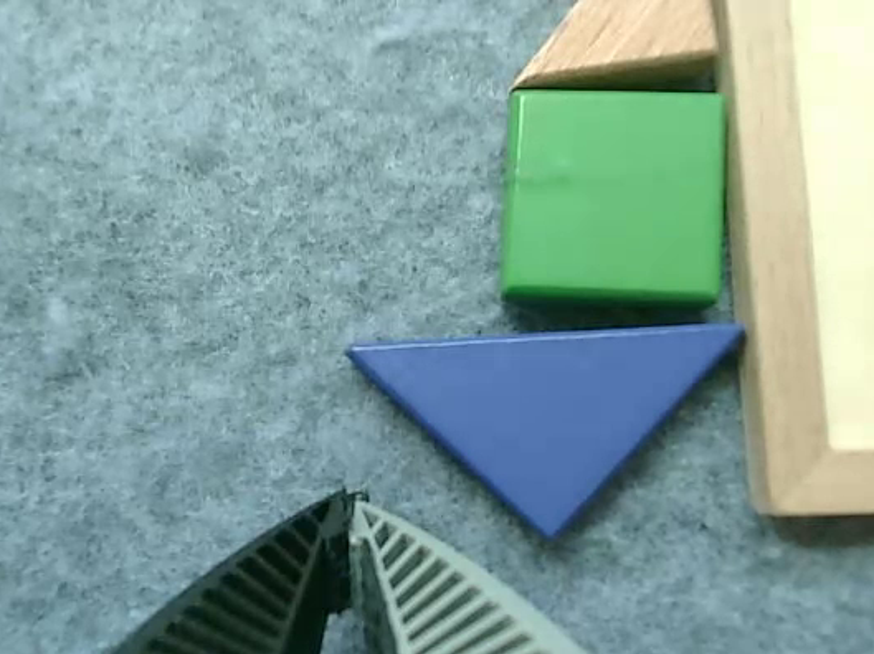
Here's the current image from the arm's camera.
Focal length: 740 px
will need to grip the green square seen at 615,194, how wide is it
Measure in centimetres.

Around 3.4 centimetres across.

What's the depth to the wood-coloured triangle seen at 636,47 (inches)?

I'd say 4.7 inches.

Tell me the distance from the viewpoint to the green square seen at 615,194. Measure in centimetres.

Estimated at 11.7 centimetres.

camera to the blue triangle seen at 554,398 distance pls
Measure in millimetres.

Roughly 116 millimetres from the viewpoint.

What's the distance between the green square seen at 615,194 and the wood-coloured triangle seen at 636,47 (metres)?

About 0.024 metres.

